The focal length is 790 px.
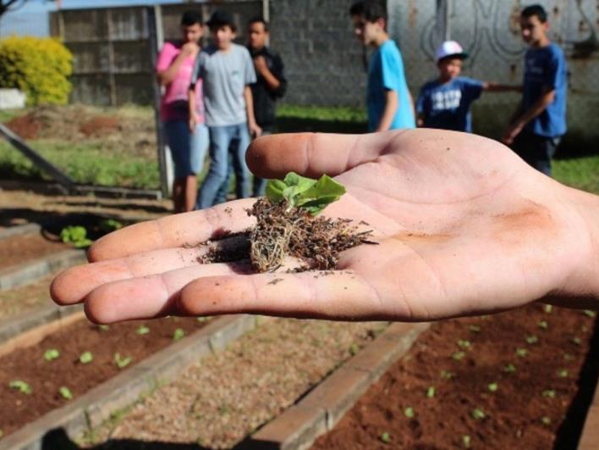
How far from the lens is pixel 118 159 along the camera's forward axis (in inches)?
461

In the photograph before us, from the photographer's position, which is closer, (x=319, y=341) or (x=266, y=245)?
(x=266, y=245)

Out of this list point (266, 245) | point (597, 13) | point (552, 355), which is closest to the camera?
point (266, 245)

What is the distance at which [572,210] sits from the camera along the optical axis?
234 cm

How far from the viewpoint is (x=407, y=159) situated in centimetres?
257

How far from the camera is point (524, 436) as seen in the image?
383 centimetres

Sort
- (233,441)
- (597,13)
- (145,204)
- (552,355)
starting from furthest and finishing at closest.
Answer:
(597,13) → (145,204) → (552,355) → (233,441)

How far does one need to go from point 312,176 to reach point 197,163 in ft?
15.7

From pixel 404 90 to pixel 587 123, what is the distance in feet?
21.2

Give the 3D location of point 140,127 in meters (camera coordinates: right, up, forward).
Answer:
(-2.86, 1.76, 14.34)

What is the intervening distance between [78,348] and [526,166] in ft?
10.9

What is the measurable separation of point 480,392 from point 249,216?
2.31 meters

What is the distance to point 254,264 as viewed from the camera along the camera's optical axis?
2114 millimetres

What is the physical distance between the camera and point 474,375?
4474 millimetres

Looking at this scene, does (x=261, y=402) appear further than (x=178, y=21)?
No

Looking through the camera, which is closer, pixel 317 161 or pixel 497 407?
pixel 317 161

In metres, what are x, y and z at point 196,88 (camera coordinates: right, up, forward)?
(-0.91, 1.21, 7.05)

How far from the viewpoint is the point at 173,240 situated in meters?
2.31

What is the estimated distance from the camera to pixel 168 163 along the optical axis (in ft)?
29.6

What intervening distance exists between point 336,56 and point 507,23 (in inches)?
165

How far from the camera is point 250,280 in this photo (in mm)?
1857

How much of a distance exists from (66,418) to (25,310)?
181 centimetres

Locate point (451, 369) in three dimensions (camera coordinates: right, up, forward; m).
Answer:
(0.87, -0.83, 4.55)
